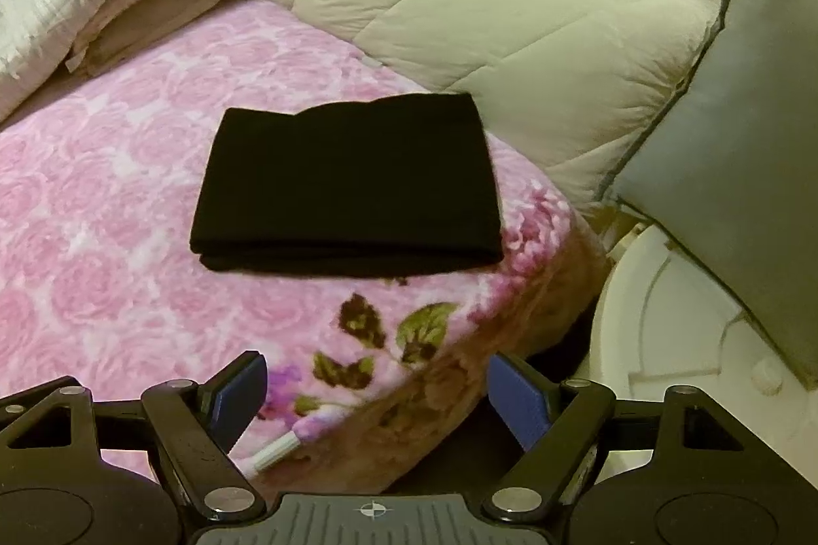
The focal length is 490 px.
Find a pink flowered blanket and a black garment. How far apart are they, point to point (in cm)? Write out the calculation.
Pink flowered blanket: pixel (48, 253), depth: about 59.5 cm
Black garment: pixel (386, 186), depth: about 56.6 cm
Difference across the image: about 48.4 cm
Depth difference = 59.5 - 56.6 = 2.9 cm
Distance = sqrt(difference across the image^2 + depth difference^2) = sqrt(48.4^2 + 2.9^2) = 48.5 cm
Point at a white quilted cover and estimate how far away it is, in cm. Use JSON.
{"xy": [568, 44], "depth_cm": 52.7}
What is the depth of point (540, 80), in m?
0.571
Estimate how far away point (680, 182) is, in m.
0.488
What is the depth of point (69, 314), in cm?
52.9
